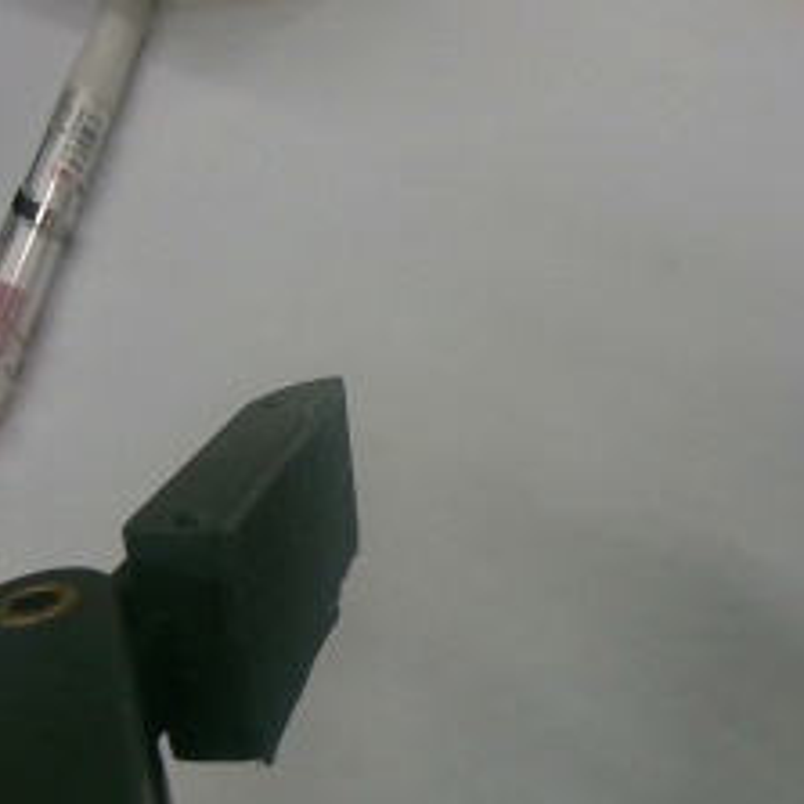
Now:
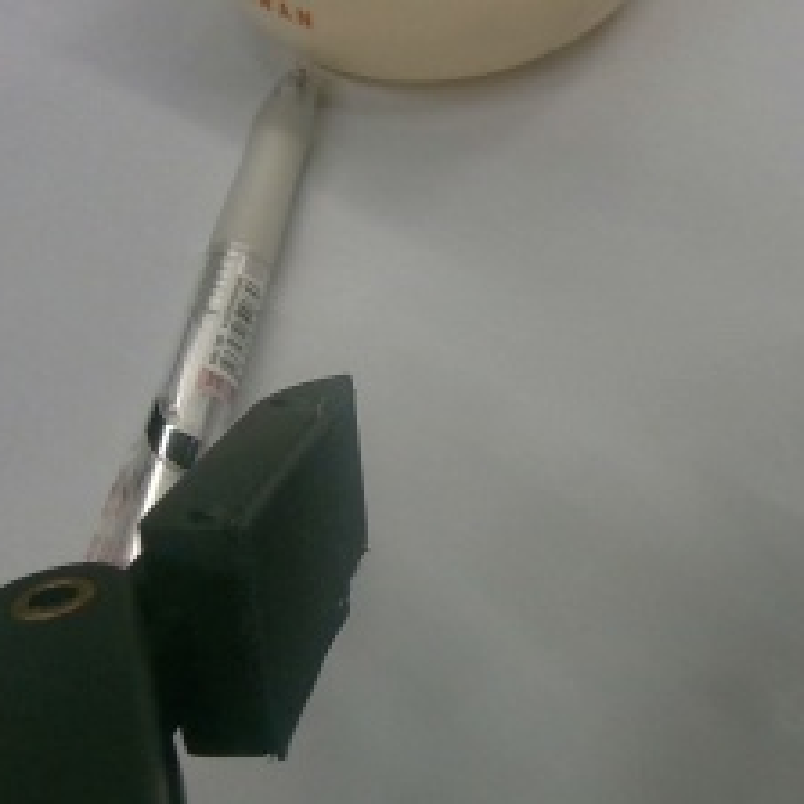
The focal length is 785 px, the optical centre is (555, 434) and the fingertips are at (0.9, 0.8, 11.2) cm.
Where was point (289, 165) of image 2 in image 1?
[126, 46]
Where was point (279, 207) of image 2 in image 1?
[118, 73]
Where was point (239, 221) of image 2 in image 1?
[87, 70]
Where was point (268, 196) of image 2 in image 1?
[109, 60]
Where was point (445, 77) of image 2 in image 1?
out of view
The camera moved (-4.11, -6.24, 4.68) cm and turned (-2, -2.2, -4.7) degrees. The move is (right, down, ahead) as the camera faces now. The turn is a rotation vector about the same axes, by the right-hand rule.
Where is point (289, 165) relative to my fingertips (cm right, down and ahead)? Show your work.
Same point in image 1: (126, 46)
Lens distortion: small
Corrected for the turn = (126, 46) rotated by (2, 2.2, 4.7) degrees = (191, -14)
Disparity in y = -14 - 165 = -179 px
Pixels from centre = -14 - 434 = -448 px
Depth = (focal length * move down - pixels from centre * move ahead) / disparity = (785 * (-6.24) - (-448) * 4.68) / (-179) = (-4898.4 - (-2096.64)) / (-179) = -2801.76 / (-179) = 15.7 cm
Right of the camera = (x - centre x) * depth / focal length = (289 - 555) * 15.7 / 785 = -5.3 cm
Down from the camera = (y - centre y) * depth / focal length = (165 - 434) * 15.7 / 785 = -5.4 cm
Offset = (right, down, depth) - fingertips = (-5.3, -5.4, 15.7) - (0.9, 0.8, 11.2) = (-6.2, -6.2, 4.5) cm
Would the fingertips close on that exact spot? no
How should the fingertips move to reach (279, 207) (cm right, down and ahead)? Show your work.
Same point in image 1: (118, 73)
Lens distortion: small
Corrected for the turn = (118, 73) rotated by (2, 2.2, 4.7) degrees = (181, 13)
Disparity in y = 13 - 207 = -194 px
Pixels from centre = 13 - 434 = -421 px
Depth = (focal length * move down - pixels from centre * move ahead) / disparity = (785 * (-6.24) - (-421) * 4.68) / (-194) = (-4898.4 - (-1970.28)) / (-194) = -2928.12 / (-194) = 15.1 cm
Right of the camera = (x - centre x) * depth / focal length = (279 - 555) * 15.1 / 785 = -5.3 cm
Down from the camera = (y - centre y) * depth / focal length = (207 - 434) * 15.1 / 785 = -4.4 cm
Offset = (right, down, depth) - fingertips = (-5.3, -4.4, 15.1) - (0.9, 0.8, 11.2) = (-6.2, -5.2, 3.9) cm
Would the fingertips close on that exact spot? no
